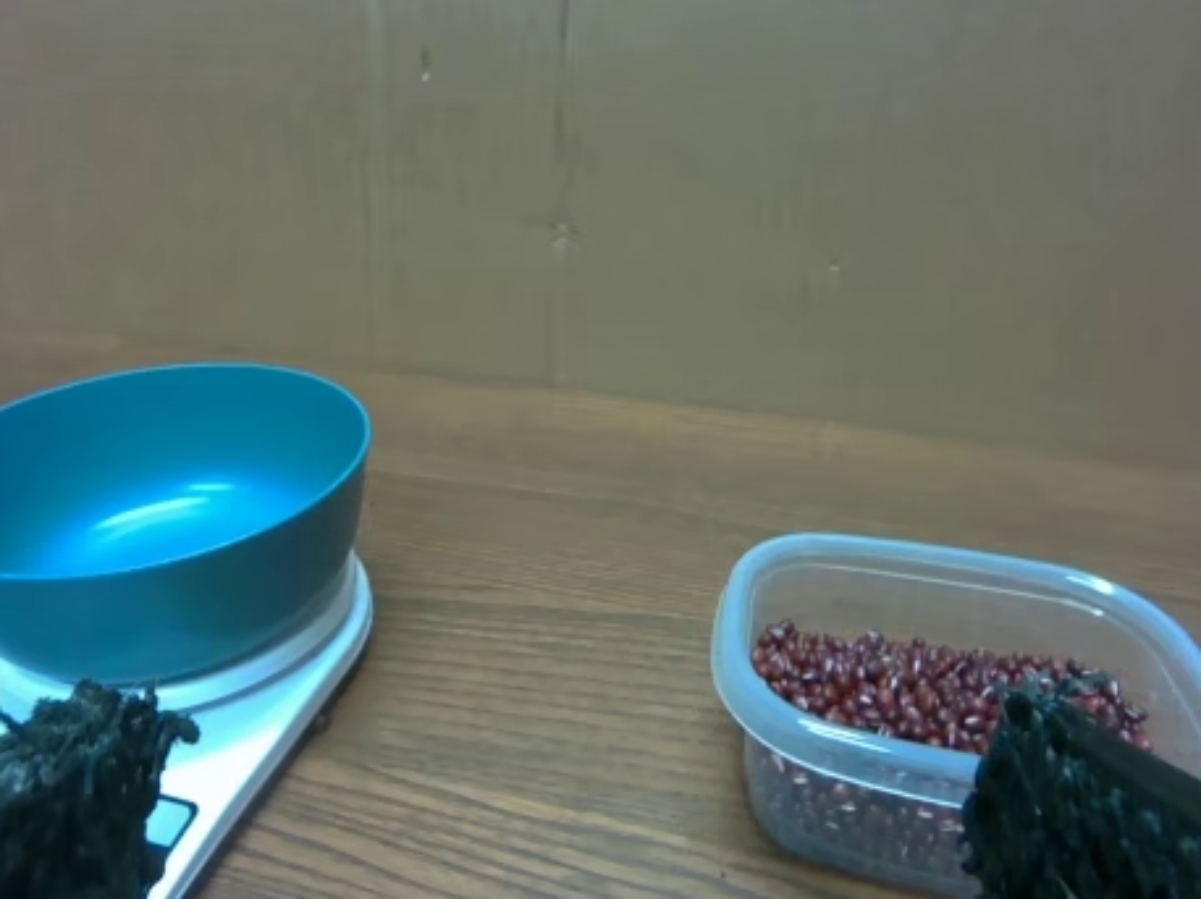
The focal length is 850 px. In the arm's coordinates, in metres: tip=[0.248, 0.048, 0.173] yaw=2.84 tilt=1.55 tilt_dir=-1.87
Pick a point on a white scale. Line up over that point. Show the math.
White scale: pixel (258, 701)
Going straight down, the gripper lands: below the image
Offset right in the image ≈ -0.115 m
Offset up in the image ≈ 0.168 m
Image right, in the arm's axes = (cos(yaw), sin(yaw)) = (cos(2.84), sin(2.84)) = (-0.955, 0.297)
Image up, in the arm's axes = (-sin(yaw), cos(yaw)) = (-0.297, -0.955)
Move = offset right × image right + offset up × image up = -0.115 × (-0.955, 0.297) + 0.168 × (-0.297, -0.955) = (0.060, -0.195) m
Target = tip + move = (0.248, 0.048) + (0.060, -0.195) = (0.308, -0.147) m
Length of the move = √(0.060² + (-0.195)²) = 0.204 m
Already lined up (within 0.02 m)? 0.204 ≥ 0.02, so no
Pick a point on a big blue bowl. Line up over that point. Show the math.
Big blue bowl: pixel (124, 520)
Going straight down, the gripper lands: below the image
Offset right in the image ≈ -0.205 m
Offset up in the image ≈ 0.258 m
Image right, in the arm's axes = (cos(yaw), sin(yaw)) = (cos(2.84), sin(2.84)) = (-0.955, 0.297)
Image up, in the arm's axes = (-sin(yaw), cos(yaw)) = (-0.297, -0.955)
Move = offset right × image right + offset up × image up = -0.205 × (-0.955, 0.297) + 0.258 × (-0.297, -0.955) = (0.119, -0.307) m
Target = tip + move = (0.248, 0.048) + (0.119, -0.307) = (0.367, -0.259) m
Length of the move = √(0.119² + (-0.307)²) = 0.329 m
Already lined up (within 0.02 m)? 0.329 ≥ 0.02, so no
